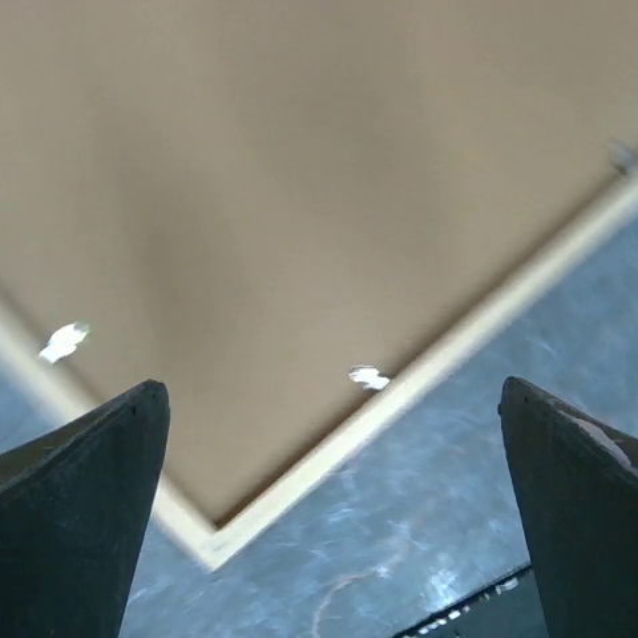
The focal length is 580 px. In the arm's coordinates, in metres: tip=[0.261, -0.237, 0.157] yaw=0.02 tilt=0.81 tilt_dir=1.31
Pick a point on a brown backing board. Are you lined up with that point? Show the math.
Brown backing board: pixel (258, 180)
Going straight down, the gripper lands at: (255, 328)
Error right in the image: about 0.003 m
Error up in the image: about 0.074 m
Image right, in the arm's axes = (cos(yaw), sin(yaw)) = (cos(0.02), sin(0.02)) = (1.000, 0.020)
Image up, in the arm's axes = (-sin(yaw), cos(yaw)) = (-0.020, 1.000)
Move = error right * image right + error up * image up = 0.003 * (1.000, 0.020) + 0.074 * (-0.020, 1.000) = (0.002, 0.074) m
New position = tip + move = (0.261, -0.237) + (0.002, 0.074) = (0.263, -0.163) m
Length of the move = sqrt(0.002^2 + 0.074^2) = 0.074 m
Lined up (within 0.02 m)? 0.074 >= 0.02, so no
